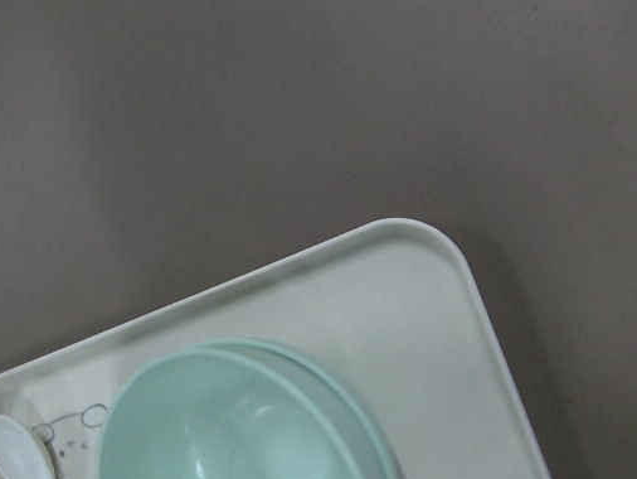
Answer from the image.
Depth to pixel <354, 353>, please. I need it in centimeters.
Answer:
about 28.0 cm
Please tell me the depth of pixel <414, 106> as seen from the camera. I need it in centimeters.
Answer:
about 26.9 cm
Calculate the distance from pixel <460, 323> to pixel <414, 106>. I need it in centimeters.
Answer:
about 10.2 cm
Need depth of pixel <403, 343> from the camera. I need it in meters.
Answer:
about 0.272 m
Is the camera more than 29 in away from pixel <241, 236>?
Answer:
no
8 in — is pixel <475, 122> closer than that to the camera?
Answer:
no
